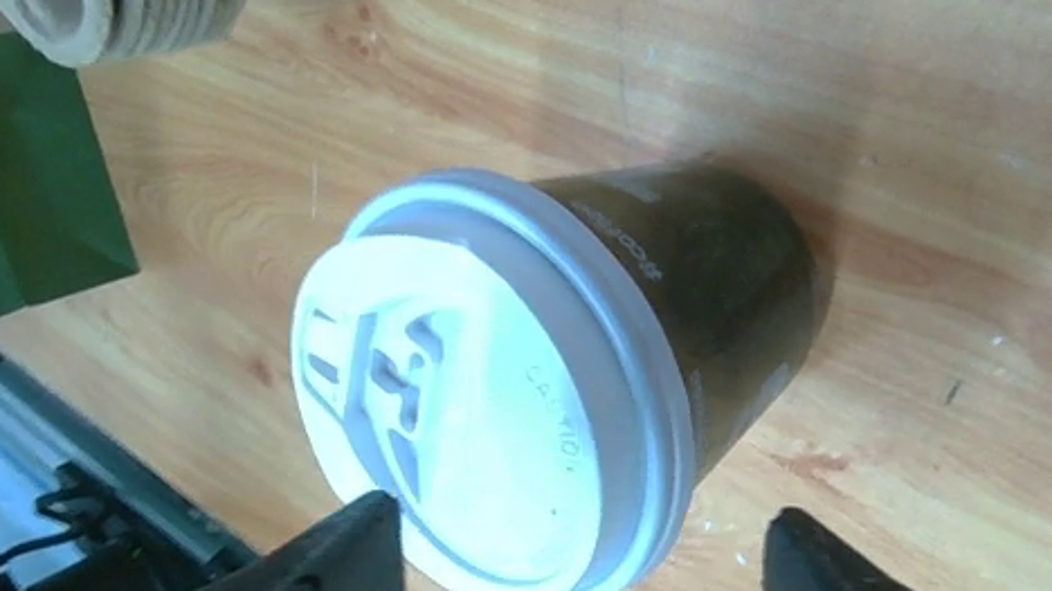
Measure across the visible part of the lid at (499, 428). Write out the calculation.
Real size: about 8.4 cm
Edge pixels: (318, 261), (650, 567)
Size in the image = sqrt((650 - 318)^2 + (567 - 261)^2) = 452 px
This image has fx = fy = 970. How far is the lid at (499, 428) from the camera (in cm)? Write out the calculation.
Distance = focal length * real size / size in the image = 970 * 8.4 / 452 = 18.0 cm
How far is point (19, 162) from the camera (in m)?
0.405
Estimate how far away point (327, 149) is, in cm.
33.5
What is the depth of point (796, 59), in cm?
22.1
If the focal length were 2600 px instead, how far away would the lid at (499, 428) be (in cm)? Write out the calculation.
Distance = focal length * real size / size in the image = 2600 * 8.4 / 452 = 48.3 cm
